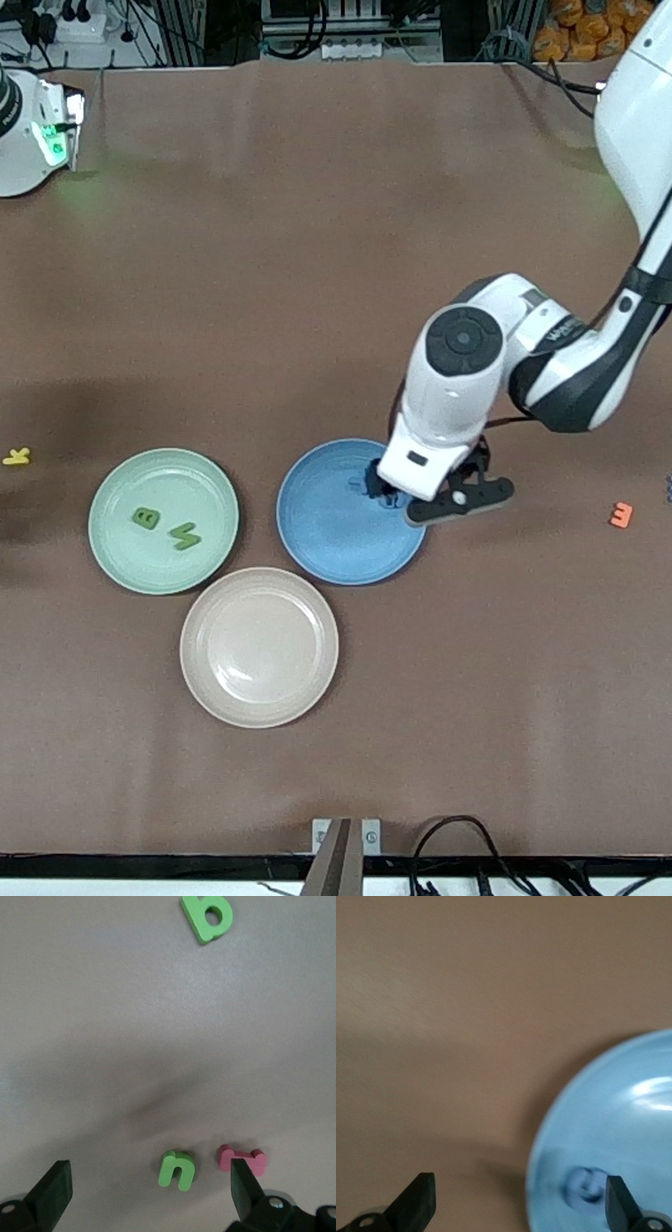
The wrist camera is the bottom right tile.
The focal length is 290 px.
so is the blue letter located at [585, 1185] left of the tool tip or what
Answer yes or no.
no
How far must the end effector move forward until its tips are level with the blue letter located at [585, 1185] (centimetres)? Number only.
2.8
